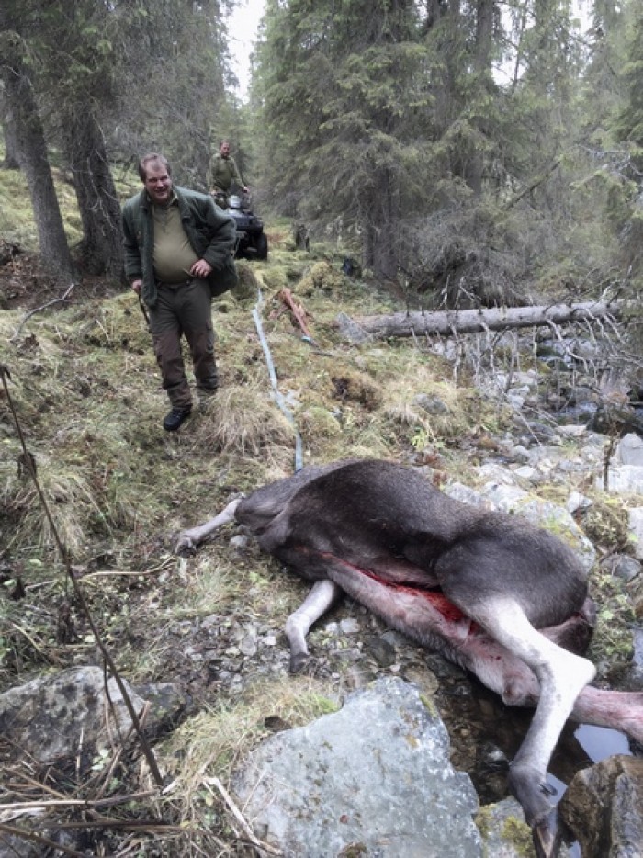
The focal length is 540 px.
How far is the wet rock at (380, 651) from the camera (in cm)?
303.2
